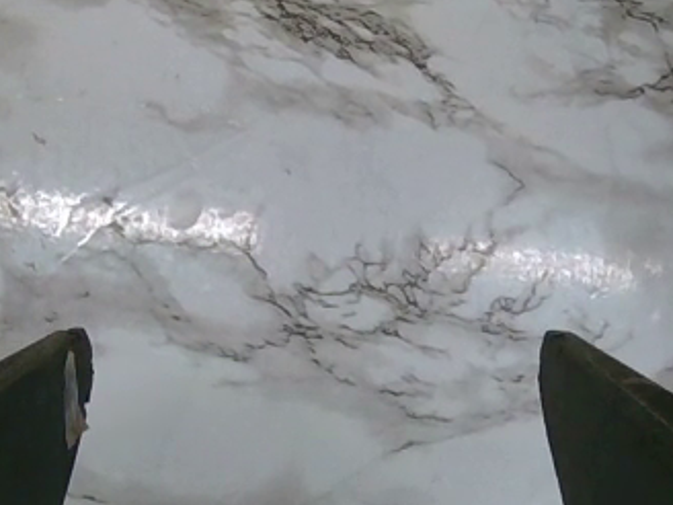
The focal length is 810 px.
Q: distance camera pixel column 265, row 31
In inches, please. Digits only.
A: 12.1
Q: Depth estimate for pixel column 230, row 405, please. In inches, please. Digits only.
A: 11.6
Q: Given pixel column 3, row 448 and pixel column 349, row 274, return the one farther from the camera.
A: pixel column 349, row 274
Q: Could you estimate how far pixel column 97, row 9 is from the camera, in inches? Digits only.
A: 11.8
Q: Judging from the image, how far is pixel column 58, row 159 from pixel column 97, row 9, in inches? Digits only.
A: 2.3
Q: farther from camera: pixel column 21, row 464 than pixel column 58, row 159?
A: no
